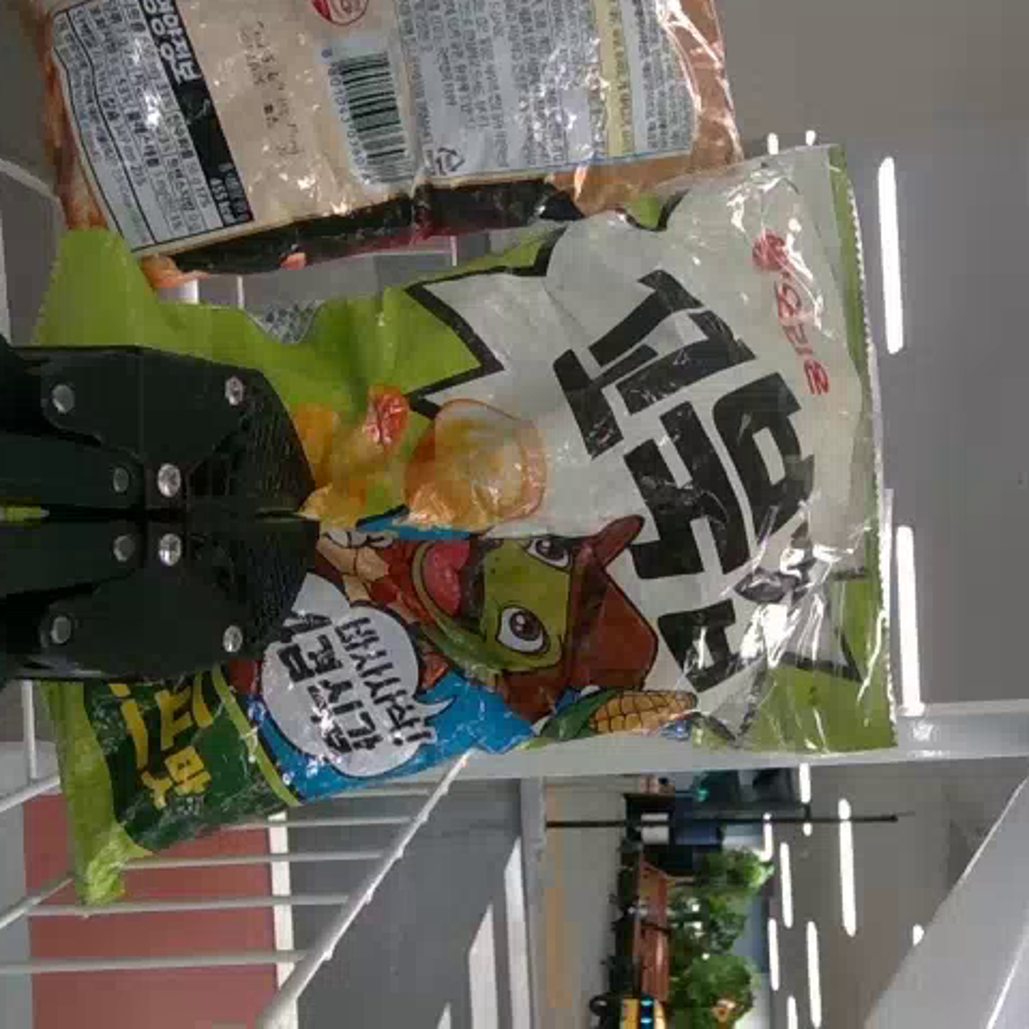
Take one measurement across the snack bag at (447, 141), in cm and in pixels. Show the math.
Actual size ≈ 19.3 cm
Opposite edges: (48, 141), (736, 141)
Size in pixels = 736 − 48 = 688 px
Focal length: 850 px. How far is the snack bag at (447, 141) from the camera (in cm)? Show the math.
Distance = focal length × actual size ÷ size in pixels = 850 × 19.3 ÷ 688 = 23.8 cm
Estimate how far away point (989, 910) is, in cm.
14.6
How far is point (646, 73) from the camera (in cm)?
24.4
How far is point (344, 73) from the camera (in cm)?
22.8
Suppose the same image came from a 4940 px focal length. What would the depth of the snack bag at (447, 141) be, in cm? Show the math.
Distance = focal length × actual size ÷ size in pixels = 4940 × 19.3 ÷ 688 = 138.6 cm
